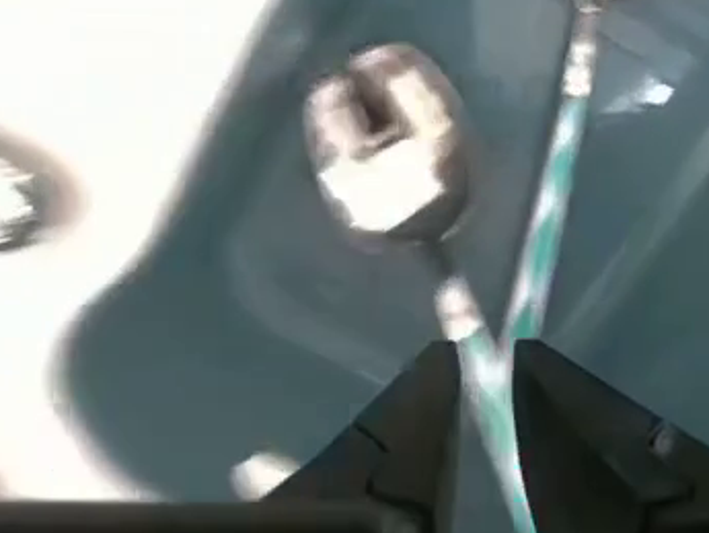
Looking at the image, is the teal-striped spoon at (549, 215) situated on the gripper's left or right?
right
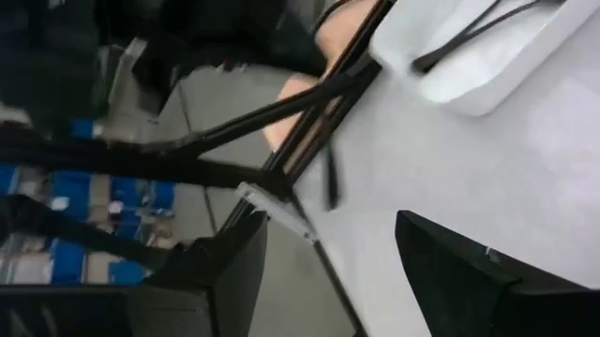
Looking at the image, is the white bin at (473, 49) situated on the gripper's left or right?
right
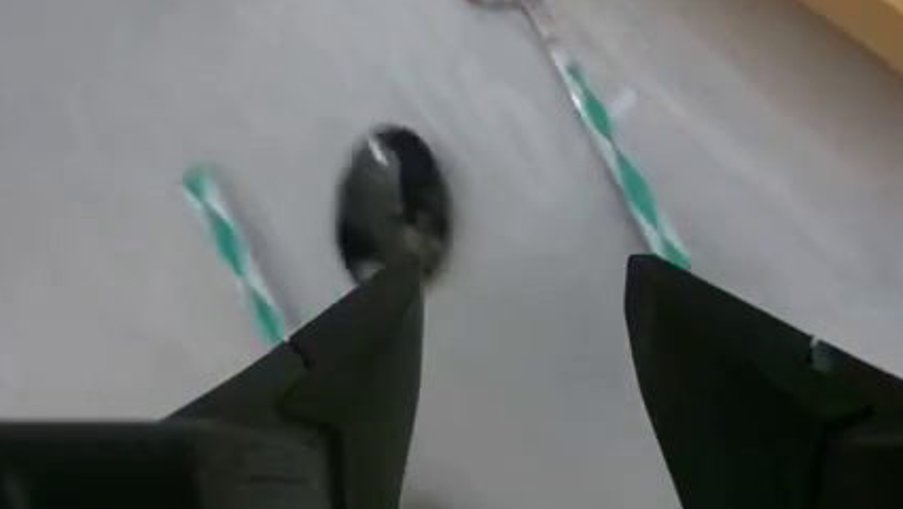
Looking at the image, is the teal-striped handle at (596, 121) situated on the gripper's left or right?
right
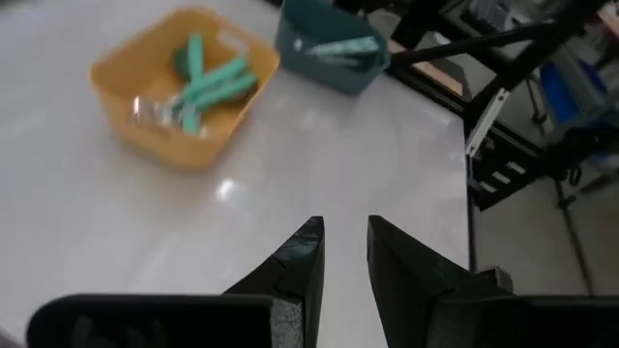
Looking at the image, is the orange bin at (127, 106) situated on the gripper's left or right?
left
